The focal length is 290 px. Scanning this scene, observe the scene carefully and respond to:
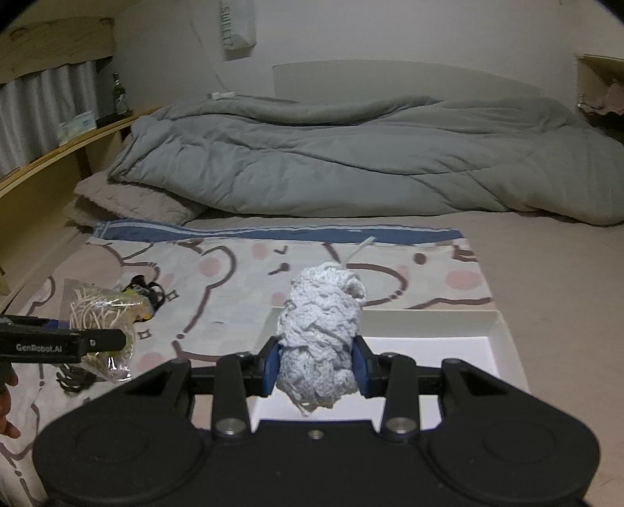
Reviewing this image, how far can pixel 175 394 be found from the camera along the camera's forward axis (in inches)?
2.56

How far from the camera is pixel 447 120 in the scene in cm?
79.8

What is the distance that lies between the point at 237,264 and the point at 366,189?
0.36 m

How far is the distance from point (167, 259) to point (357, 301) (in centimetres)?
56.0

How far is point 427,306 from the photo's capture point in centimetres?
43.2

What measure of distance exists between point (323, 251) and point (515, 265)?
1.313ft

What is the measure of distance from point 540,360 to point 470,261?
221 mm

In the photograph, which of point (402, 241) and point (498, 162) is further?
point (498, 162)

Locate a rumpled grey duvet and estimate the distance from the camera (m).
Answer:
[351, 156], 0.701 m

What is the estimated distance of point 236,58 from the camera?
3.138 feet

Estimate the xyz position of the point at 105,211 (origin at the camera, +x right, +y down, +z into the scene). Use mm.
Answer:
(-645, -180, 697)

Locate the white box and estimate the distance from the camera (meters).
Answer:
(437,343), 0.368 meters

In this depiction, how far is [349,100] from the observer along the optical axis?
101.4 cm

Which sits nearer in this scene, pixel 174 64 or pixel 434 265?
pixel 434 265

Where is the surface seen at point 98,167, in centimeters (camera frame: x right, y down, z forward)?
(-95.9, -45.2, 94.2)

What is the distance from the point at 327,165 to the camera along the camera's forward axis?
705 millimetres

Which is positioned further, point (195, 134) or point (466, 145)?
point (195, 134)

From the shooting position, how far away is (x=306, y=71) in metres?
0.97

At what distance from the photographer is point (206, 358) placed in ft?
1.25
